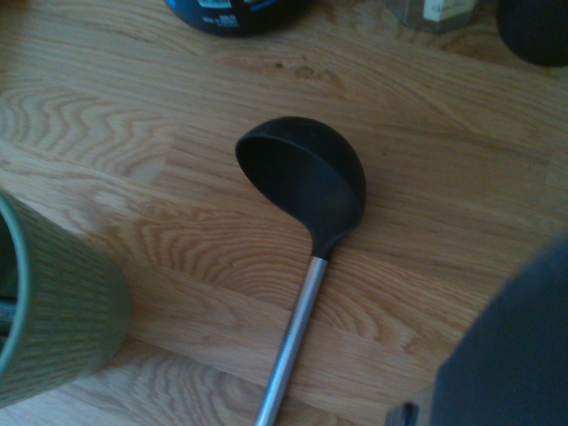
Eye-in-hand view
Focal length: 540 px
Along the viewing direction, how far away is the thin grey handle located at (297,327)? I need it in millimeters.
Answer:
340mm
For this image, determine the depth of the spot at pixel (493,79). I need it in millimeters.
Answer:
367mm
Say the depth of the spot at pixel (91,287). I need it in millimeters.
Answer:
299mm
I'd like to know the distance between the spot at pixel (383,58) and the thin grey handle located at (297,327). I need it in millimeters.
Answer:
195mm
What distance is there between the spot at pixel (211,191) and the spot at pixel (112,362)? I need it in millimeters.
Answer:
132mm
